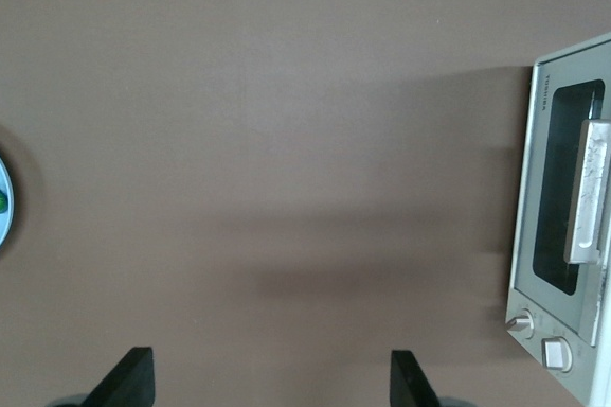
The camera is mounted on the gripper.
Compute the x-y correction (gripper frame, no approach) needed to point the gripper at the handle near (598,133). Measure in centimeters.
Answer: The gripper should go 27.2 cm right and 9.5 cm up.
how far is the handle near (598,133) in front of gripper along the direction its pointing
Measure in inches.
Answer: 8.8 in more.
